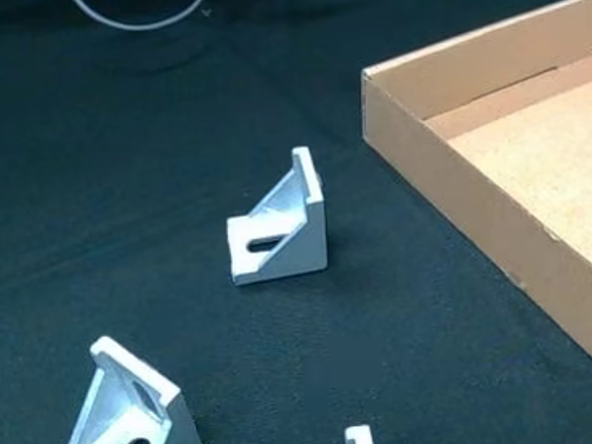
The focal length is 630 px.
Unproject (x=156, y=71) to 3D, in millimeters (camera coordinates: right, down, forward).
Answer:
(-85, -92, 397)

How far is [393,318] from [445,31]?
23.9 centimetres

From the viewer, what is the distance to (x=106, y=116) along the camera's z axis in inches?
14.39

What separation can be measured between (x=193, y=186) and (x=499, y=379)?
0.17 m

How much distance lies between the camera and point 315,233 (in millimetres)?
252

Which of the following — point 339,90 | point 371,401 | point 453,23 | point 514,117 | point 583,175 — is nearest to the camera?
point 371,401

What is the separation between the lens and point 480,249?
270 millimetres

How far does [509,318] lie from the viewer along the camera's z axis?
0.24 meters

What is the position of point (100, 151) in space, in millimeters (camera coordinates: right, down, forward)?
(-103, -37, 342)

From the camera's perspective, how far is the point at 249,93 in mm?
373

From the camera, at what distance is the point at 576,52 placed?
14.55 inches

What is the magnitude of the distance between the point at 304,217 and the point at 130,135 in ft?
0.48

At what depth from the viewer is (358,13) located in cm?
43.7

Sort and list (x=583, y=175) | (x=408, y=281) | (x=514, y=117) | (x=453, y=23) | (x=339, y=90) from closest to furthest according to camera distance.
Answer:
(x=408, y=281), (x=583, y=175), (x=514, y=117), (x=339, y=90), (x=453, y=23)

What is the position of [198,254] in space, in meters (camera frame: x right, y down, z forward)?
(-0.043, 0.015, 0.282)

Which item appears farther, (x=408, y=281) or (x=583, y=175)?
(x=583, y=175)

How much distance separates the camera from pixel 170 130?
1.154 feet

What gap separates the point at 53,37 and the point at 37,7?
5.0 cm

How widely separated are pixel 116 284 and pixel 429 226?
0.459ft

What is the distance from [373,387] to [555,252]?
8.3cm

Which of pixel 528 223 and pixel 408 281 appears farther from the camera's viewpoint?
pixel 408 281

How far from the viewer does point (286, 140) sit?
1.110 ft

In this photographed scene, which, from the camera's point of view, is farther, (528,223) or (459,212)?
(459,212)
